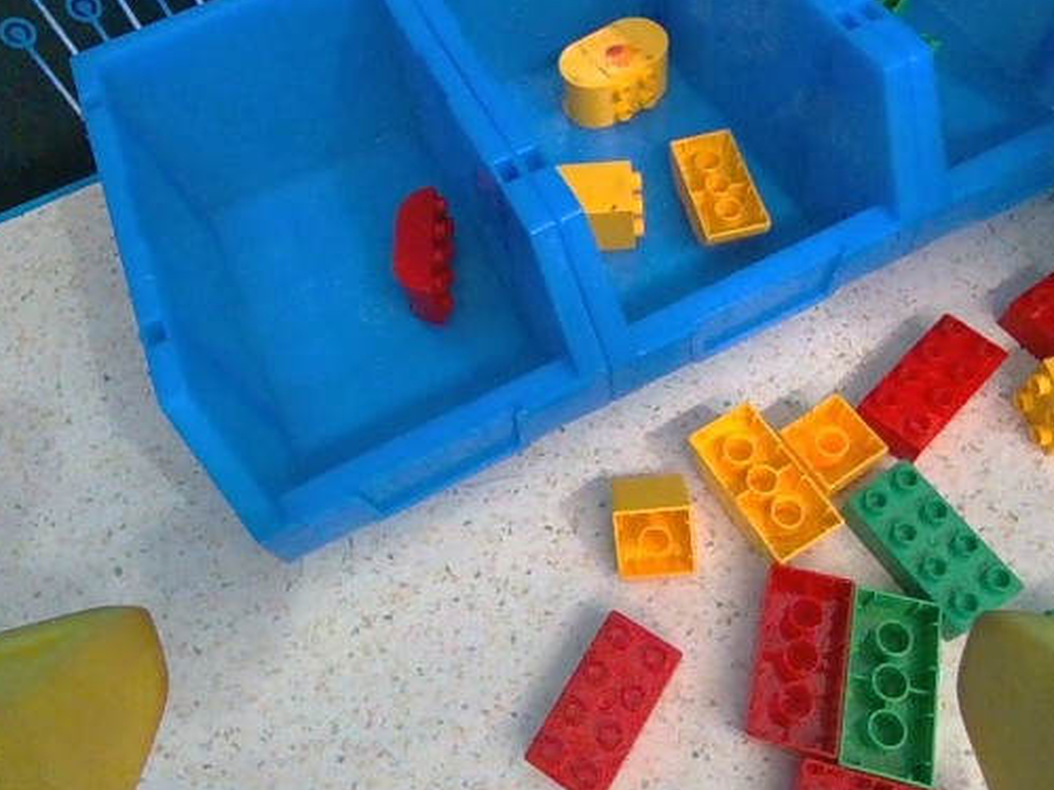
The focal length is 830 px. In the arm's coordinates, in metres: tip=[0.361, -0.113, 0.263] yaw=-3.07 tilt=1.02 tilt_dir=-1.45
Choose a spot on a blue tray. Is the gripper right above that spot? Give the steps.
Blue tray: at (377, 459)
Where the gripper would land: (615, 786)
Gap right in the image ~ -0.087 m
Gap up in the image ~ 0.112 m
Image right, in the arm's axes = (cos(yaw), sin(yaw)) = (cos(-3.07), sin(-3.07)) = (-0.997, -0.072)
Image up, in the arm's axes = (-sin(yaw), cos(yaw)) = (0.072, -0.997)
Move = gap right * image right + gap up * image up = -0.087 * (-0.997, -0.072) + 0.112 * (0.072, -0.997) = (0.095, -0.105) m
Goal = tip + move = (0.361, -0.113) + (0.095, -0.105) = (0.456, -0.218) m
Distance to move = sqrt(0.095**2 + (-0.105)**2) = 0.142 m
Lined up (within 0.02 m)? 0.142 >= 0.02, so no
